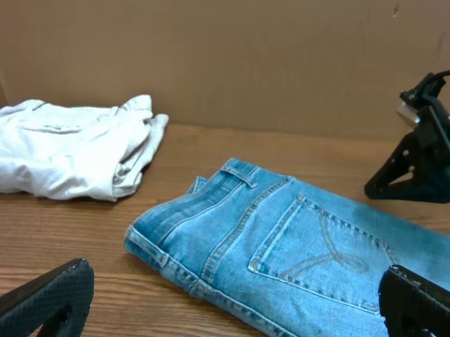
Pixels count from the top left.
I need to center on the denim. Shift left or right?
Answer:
I'd say right.
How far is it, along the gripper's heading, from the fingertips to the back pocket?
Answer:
I'd say 16.7 cm.
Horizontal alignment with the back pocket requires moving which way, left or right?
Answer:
Right for the back pocket.
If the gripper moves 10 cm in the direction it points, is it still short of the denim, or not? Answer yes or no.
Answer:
Yes.
